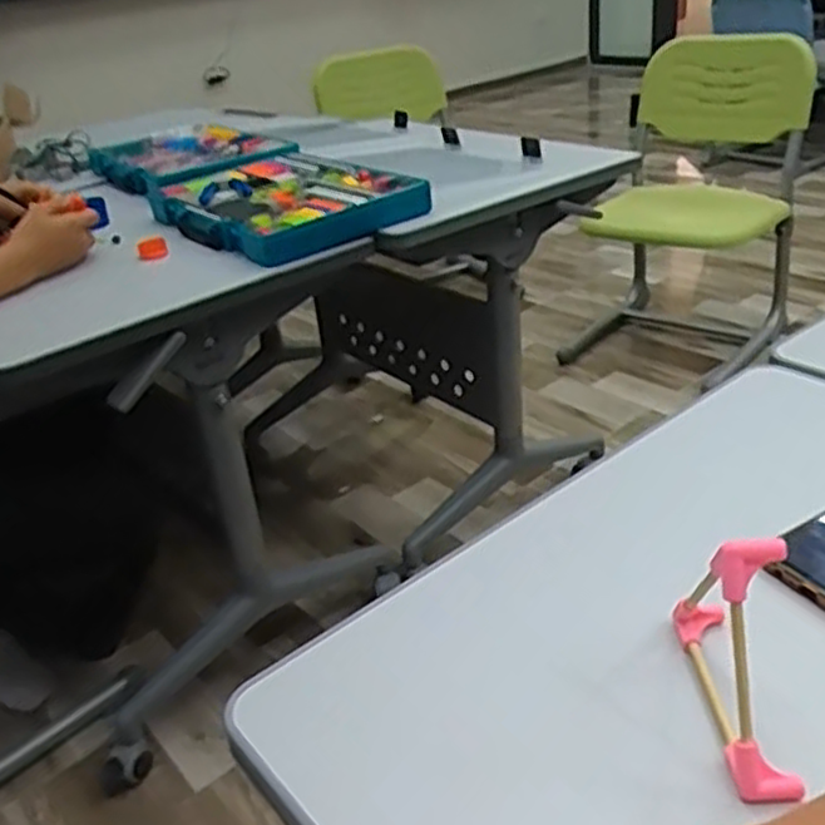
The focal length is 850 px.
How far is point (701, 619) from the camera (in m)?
0.358
